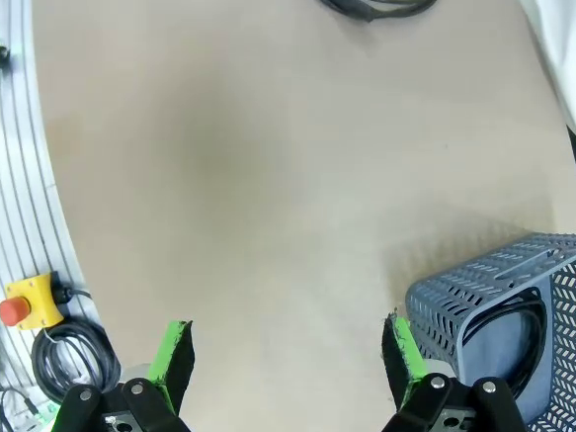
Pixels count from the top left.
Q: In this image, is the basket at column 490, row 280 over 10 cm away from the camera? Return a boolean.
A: true
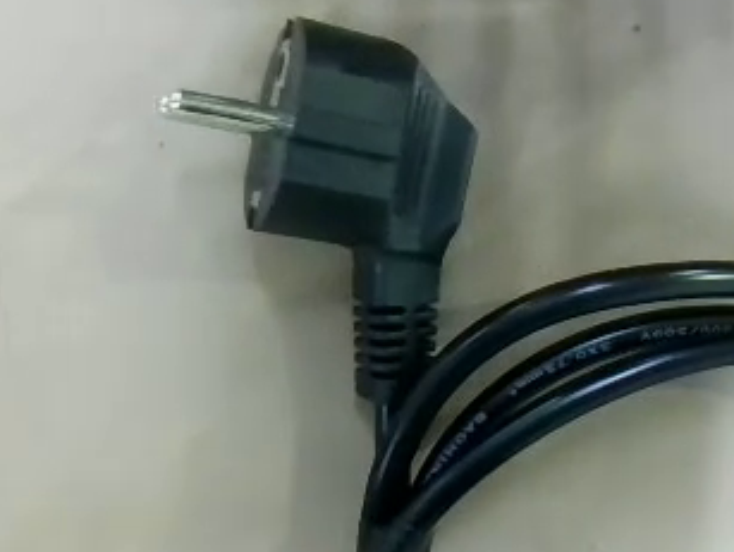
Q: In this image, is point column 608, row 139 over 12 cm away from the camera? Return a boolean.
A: true
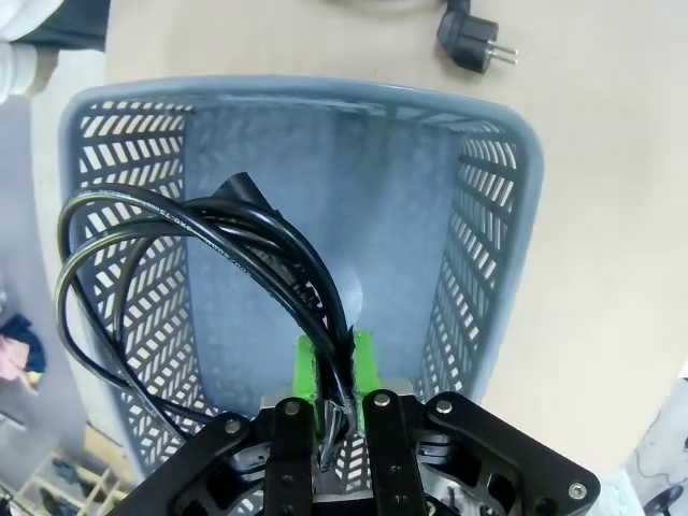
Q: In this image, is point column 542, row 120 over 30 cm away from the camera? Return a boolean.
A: false
